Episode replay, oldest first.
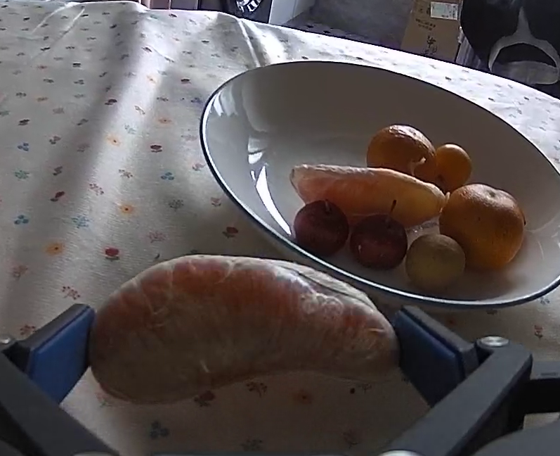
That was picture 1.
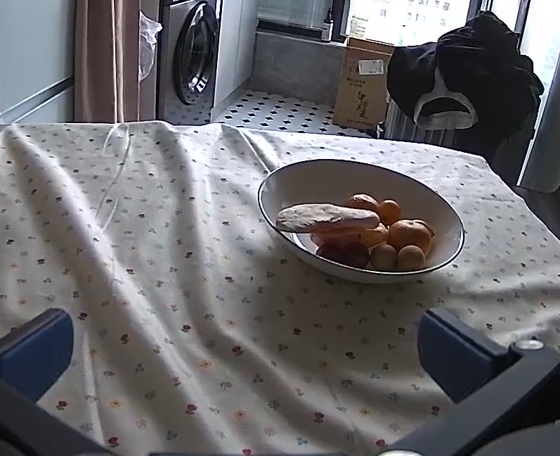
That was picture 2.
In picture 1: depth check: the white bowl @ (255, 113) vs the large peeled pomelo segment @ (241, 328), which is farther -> white bowl
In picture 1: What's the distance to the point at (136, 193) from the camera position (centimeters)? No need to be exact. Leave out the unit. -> 25
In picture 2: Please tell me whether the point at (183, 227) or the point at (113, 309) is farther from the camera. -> point at (183, 227)
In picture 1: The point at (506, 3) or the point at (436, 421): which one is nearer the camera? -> point at (436, 421)
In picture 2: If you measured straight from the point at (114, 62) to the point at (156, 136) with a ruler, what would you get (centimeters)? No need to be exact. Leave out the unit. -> 79
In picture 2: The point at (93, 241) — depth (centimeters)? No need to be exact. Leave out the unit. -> 44
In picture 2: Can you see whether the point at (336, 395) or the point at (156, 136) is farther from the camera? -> point at (156, 136)
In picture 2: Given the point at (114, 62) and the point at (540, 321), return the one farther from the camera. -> point at (114, 62)
